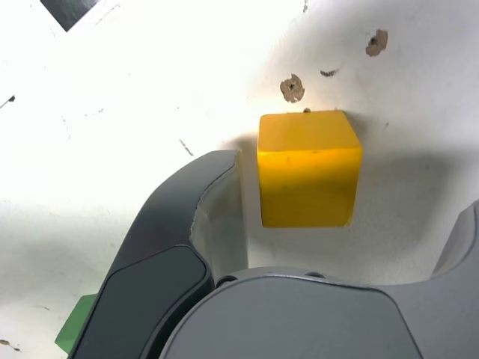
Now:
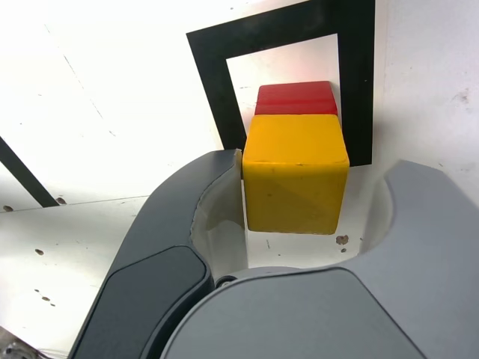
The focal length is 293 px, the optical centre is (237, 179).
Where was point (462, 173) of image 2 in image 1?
out of view
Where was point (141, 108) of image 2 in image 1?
out of view
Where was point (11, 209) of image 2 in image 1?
out of view
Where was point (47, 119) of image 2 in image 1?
out of view
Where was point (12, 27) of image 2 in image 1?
out of view
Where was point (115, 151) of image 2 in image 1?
out of view
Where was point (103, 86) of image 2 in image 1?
out of view
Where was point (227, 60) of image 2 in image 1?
out of view
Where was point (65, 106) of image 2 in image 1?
out of view
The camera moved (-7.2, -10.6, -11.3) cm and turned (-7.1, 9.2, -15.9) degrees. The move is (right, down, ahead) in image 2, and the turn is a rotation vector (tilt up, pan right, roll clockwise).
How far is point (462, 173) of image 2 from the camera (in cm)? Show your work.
In image 1: out of view, so can't triangulate
Depth by eye ≈ 19.4 cm
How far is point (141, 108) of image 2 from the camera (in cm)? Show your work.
In image 1: out of view, so can't triangulate
Depth by eye ≈ 19.3 cm
